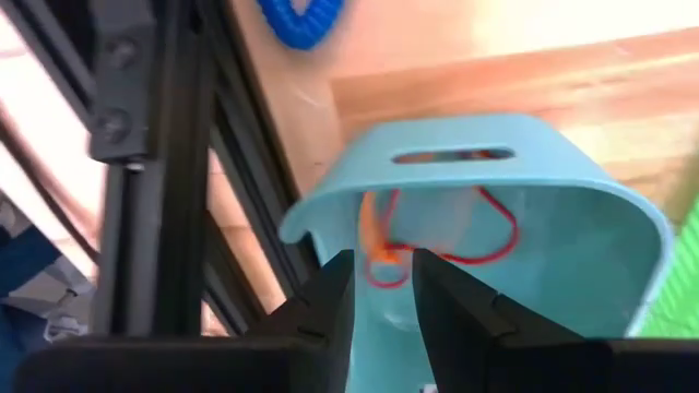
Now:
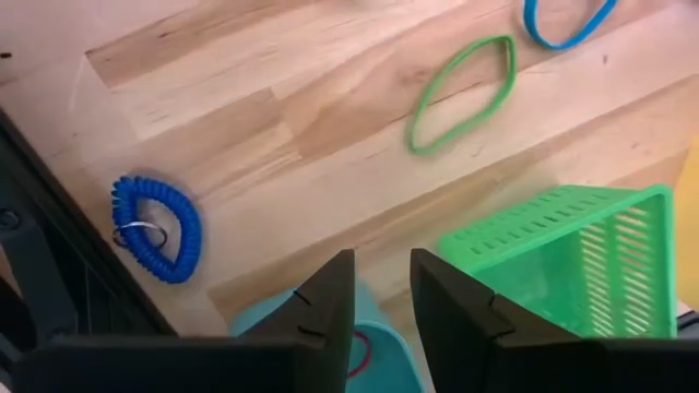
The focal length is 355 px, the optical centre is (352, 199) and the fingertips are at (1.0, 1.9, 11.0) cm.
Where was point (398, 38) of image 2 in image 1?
out of view
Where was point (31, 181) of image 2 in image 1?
out of view
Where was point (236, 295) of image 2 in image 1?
[366, 100]
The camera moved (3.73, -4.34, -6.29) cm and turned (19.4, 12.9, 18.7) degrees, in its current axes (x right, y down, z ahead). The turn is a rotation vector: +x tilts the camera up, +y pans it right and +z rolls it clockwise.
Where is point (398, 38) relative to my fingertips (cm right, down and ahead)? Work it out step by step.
In image 1: out of view, so can't triangulate
Depth by eye ~ 17.7 cm
Right of the camera = (x - centre x) * depth / focal length = (398 - 352) * 17.7 / 355 = 2.3 cm
Down from the camera = (y - centre y) * depth / focal length = (38 - 199) * 17.7 / 355 = -8.0 cm
From the fingertips = (right, down, depth) - fingertips = (2.3, -8.0, 17.7) - (1.0, 1.9, 11.0) = (1.3, -9.9, 6.7) cm
Between the fingers? no
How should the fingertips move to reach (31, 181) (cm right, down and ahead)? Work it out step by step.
In image 1: out of view, so can't triangulate
Depth by eye ~ 16.3 cm
Right of the camera ~ -15.0 cm
Down from the camera ~ -0.8 cm
From the fingertips = (right, down, depth) - fingertips = (-15.0, -0.8, 16.3) - (1.0, 1.9, 11.0) = (-16.0, -2.7, 5.3) cm
Between the fingers? no
